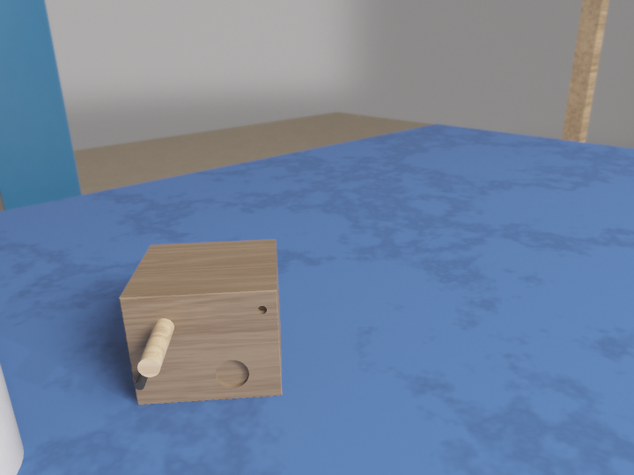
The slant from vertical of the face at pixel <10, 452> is 0°.
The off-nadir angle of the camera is 69°.
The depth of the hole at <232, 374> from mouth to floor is 0.3 cm.
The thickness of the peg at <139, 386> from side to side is 0.5 cm.
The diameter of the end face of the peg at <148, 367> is 1.0 cm.
